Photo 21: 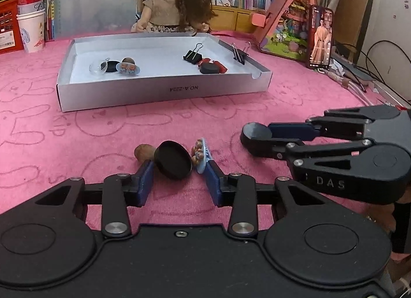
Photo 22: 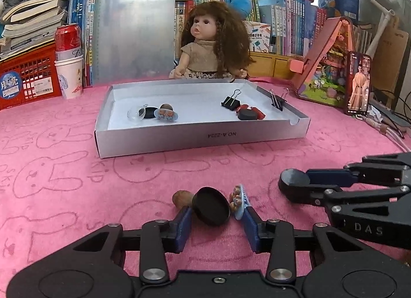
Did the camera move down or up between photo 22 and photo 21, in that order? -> Down
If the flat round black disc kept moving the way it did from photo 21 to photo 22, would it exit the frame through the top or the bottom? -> The bottom
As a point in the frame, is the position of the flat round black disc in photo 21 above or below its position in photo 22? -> Above
